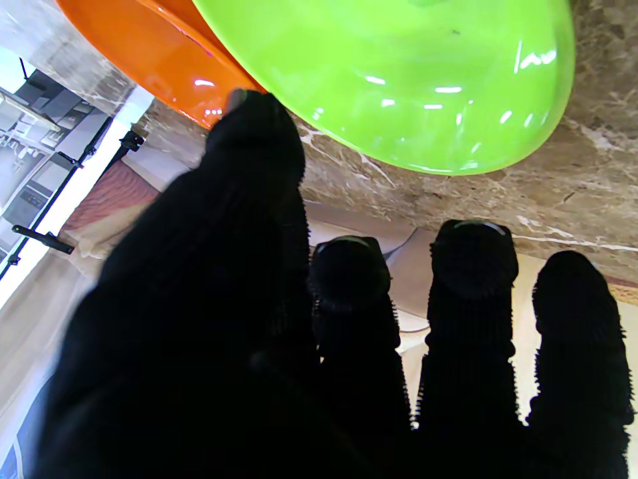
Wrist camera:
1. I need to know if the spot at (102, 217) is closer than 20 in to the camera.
no
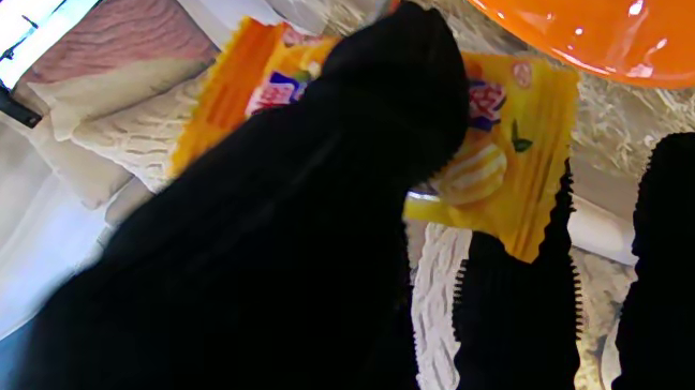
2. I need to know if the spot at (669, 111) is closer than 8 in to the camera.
no
